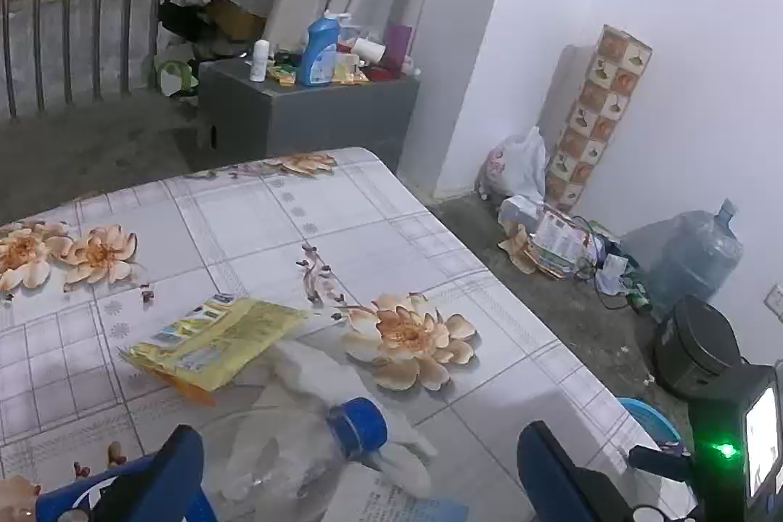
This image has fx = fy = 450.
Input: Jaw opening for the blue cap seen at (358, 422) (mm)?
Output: 25
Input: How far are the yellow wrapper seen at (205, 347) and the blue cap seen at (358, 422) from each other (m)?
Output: 0.101
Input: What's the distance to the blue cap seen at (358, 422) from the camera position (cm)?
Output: 22.3
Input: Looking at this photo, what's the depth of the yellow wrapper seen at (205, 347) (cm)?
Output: 25.1
